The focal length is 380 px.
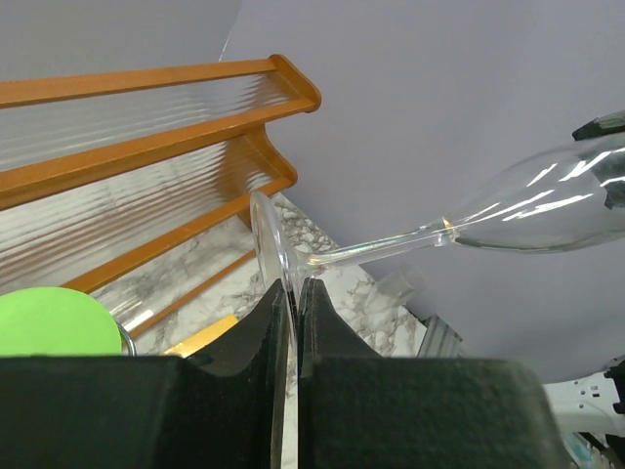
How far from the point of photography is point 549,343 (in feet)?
2.641

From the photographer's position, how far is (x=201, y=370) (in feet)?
0.129

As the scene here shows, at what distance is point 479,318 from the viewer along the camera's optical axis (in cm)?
85.4

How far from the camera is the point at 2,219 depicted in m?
0.531

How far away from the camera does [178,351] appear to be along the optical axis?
21.33 inches

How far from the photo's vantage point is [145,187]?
0.691 meters

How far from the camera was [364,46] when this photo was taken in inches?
27.26

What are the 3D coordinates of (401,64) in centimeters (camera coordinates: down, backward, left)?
(-31.1, -67.8, -15.3)

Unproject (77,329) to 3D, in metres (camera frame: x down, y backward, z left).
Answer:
(0.046, -0.195, 0.123)

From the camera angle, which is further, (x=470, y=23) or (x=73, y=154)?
(x=470, y=23)

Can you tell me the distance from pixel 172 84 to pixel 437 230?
14.87 inches

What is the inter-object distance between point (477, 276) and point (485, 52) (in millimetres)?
433

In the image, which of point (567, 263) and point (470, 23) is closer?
point (470, 23)

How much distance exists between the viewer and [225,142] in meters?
0.704

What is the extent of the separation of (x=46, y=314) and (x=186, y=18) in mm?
640

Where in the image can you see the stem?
(376, 253)

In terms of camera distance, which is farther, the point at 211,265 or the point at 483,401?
the point at 211,265

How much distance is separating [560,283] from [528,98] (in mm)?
361
